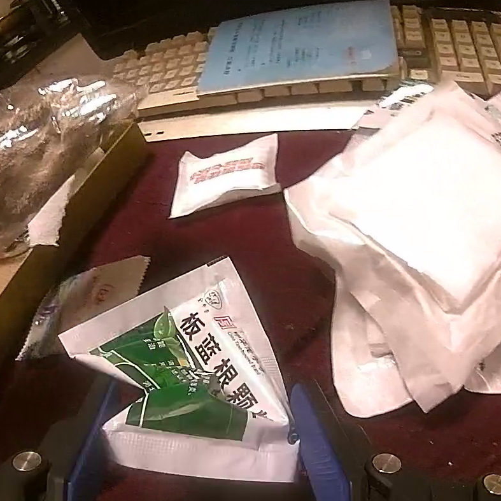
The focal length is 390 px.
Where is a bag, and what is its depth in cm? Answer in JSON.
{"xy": [6, 175], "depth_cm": 14.8}
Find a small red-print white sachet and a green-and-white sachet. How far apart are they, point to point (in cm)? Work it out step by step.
Small red-print white sachet: at (229, 175), depth ≈ 25.9 cm
Green-and-white sachet: at (191, 379), depth ≈ 11.5 cm
Gap in the image plane ≈ 10.4 cm
Depth gap = 25.9 - 11.5 = 14.4 cm
Distance = √(gap in the image plane² + depth gap²) = √(10.4² + 14.4²) = 17.8 cm
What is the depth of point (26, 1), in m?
1.257
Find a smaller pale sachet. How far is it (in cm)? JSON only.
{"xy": [83, 302], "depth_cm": 24.0}
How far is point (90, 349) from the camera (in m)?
0.124
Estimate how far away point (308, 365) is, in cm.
17.1
